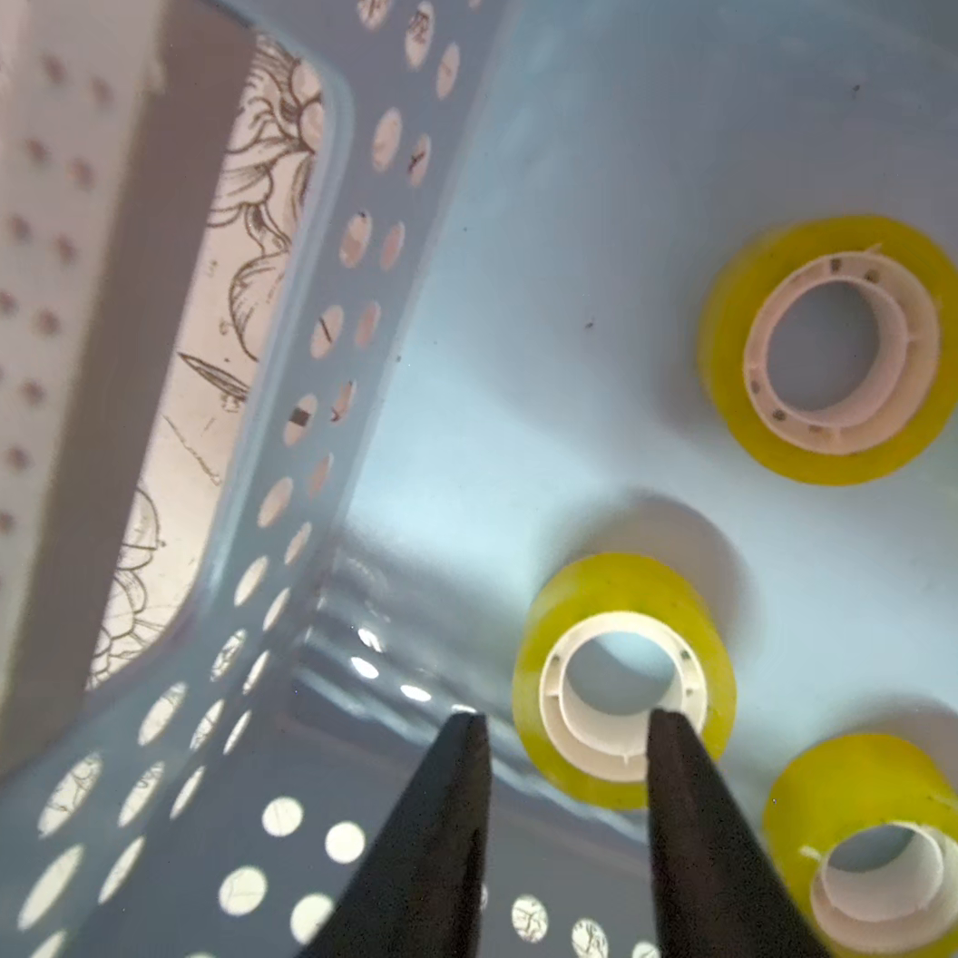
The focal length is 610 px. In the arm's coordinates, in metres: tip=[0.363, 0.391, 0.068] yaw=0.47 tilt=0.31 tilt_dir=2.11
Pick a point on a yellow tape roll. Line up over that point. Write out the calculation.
Yellow tape roll: at (851, 442)
Where the gripper would land: (576, 630)
Offset right in the picture ~ 0.055 m
Offset up in the picture ~ 0.039 m
Picture right, in the arm's axes = (cos(yaw), sin(yaw)) = (cos(0.47), sin(0.47)) = (0.892, 0.453)
Picture up, in the arm's axes = (-sin(yaw), cos(yaw)) = (-0.453, 0.892)
Move = offset right * picture right + offset up * picture up = 0.055 * (0.892, 0.453) + 0.039 * (-0.453, 0.892) = (0.031, 0.060) m
Target = tip + move = (0.363, 0.391) + (0.031, 0.060) = (0.394, 0.451) m
Distance to move = sqrt(0.031**2 + 0.060**2) = 0.068 m
Lined up before the move (within 0.02 m)? 0.068 >= 0.02, so no
